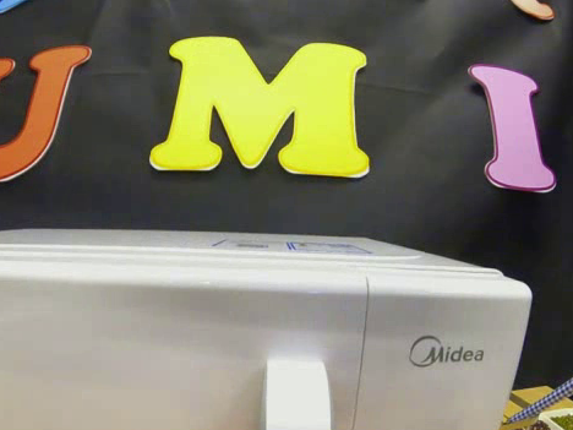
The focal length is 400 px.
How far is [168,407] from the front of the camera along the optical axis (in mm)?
110

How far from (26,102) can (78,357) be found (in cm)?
63.9

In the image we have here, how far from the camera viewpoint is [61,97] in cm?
55.0

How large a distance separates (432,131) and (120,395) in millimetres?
604

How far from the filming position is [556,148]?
1.946 feet

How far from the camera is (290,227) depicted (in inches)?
22.37

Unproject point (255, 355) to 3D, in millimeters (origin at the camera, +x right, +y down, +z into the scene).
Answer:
(-10, 49, 113)

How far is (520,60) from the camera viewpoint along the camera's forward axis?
0.608 metres

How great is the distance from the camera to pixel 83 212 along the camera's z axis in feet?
1.781

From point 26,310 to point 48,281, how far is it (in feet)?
0.052

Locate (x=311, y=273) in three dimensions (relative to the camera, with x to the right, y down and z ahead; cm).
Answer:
(0.8, 2.0, 11.8)

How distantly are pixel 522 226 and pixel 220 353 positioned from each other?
622 millimetres

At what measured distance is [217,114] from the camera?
0.584 m

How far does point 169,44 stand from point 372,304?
2.084ft

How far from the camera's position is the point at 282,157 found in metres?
0.579

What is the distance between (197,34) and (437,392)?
0.670 m

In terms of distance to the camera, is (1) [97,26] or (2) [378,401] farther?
(1) [97,26]

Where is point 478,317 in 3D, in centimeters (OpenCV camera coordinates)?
(6.5, 3.7, 11.6)

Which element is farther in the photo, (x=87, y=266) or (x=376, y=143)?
(x=376, y=143)

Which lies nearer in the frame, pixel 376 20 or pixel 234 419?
pixel 234 419

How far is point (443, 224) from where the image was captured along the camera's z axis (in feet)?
1.873
